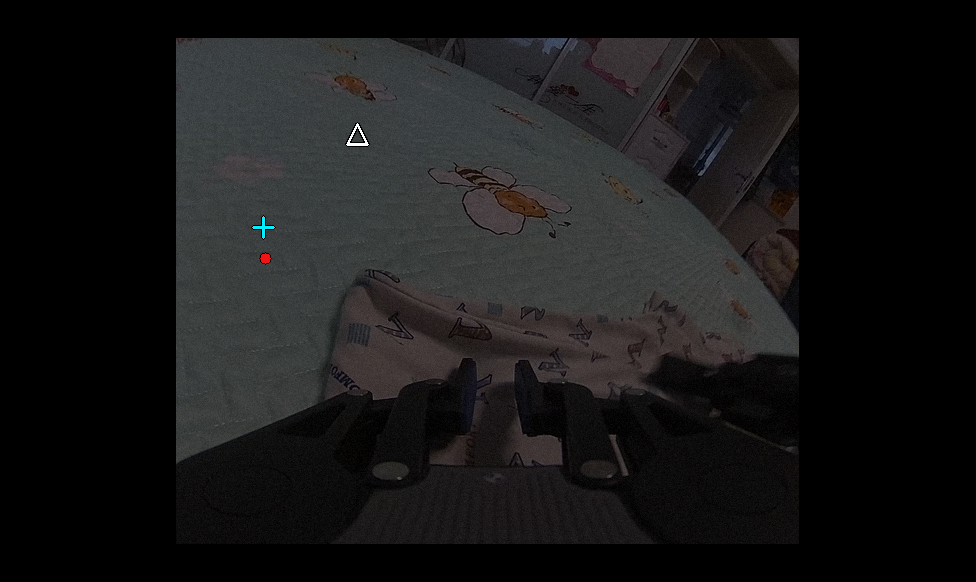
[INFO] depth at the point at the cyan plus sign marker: 6 inches
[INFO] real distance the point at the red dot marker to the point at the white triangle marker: 8 inches
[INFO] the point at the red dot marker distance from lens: 6 inches
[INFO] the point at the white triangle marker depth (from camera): 12 inches
